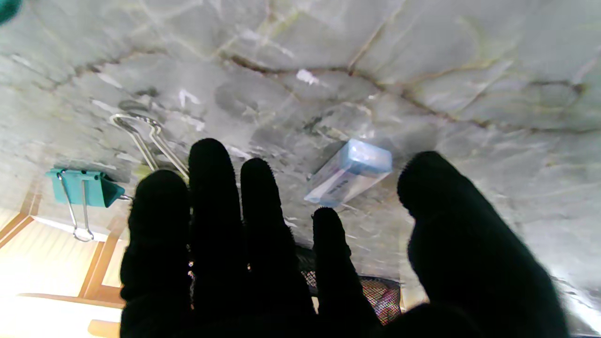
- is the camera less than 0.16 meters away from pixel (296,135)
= Yep
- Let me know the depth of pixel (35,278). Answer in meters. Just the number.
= 0.394
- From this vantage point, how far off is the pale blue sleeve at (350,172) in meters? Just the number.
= 0.111
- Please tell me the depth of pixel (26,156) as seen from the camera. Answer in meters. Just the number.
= 0.188
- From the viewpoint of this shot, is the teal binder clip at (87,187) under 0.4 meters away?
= Yep
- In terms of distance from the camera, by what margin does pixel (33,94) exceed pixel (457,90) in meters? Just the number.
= 0.038
